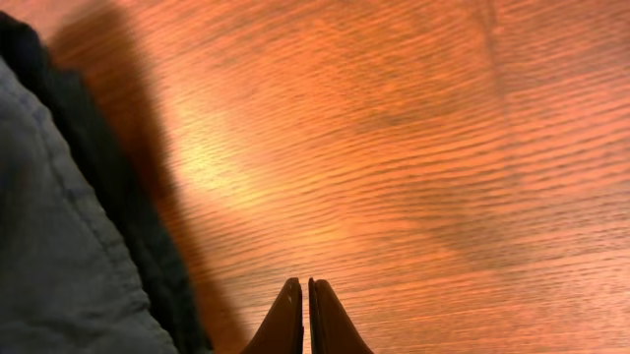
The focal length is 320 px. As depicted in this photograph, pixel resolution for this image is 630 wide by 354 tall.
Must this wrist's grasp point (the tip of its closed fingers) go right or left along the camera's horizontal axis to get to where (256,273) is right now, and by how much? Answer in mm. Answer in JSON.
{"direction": "left", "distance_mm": 29}

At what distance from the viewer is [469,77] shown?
0.126 metres

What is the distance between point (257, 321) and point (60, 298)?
0.106 metres

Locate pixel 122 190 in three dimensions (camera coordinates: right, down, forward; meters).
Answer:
(-0.103, 0.008, 0.172)

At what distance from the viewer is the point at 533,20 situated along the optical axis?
118 mm

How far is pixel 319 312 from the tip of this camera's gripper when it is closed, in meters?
0.025

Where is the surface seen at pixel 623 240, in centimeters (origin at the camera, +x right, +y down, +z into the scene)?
(12.3, 2.6, 12.5)

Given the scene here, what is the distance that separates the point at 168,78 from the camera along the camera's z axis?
156mm

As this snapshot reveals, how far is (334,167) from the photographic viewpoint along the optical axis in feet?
0.477

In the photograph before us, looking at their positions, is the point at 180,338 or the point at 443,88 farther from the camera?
the point at 180,338

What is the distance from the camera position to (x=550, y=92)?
0.397ft

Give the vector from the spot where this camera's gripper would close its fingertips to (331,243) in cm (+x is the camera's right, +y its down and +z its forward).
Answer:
(0.9, -0.3, 5.8)

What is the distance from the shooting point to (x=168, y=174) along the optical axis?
0.544 feet

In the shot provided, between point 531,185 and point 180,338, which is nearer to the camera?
point 531,185

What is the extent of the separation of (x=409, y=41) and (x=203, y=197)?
0.121m

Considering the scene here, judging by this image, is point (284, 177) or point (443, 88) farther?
point (284, 177)

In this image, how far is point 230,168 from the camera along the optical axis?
15.7 cm

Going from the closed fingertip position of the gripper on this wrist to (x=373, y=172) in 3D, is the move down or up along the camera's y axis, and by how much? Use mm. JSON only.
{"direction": "up", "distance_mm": 36}

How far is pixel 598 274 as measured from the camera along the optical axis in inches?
5.10

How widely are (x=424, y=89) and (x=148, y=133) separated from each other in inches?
5.34

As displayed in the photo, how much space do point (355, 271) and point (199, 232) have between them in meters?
0.083

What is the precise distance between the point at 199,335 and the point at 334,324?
5.76 inches

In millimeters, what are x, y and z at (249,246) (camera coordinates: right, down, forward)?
(-32, 36, 163)

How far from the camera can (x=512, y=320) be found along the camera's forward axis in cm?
14.1

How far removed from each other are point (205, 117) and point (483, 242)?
0.458ft
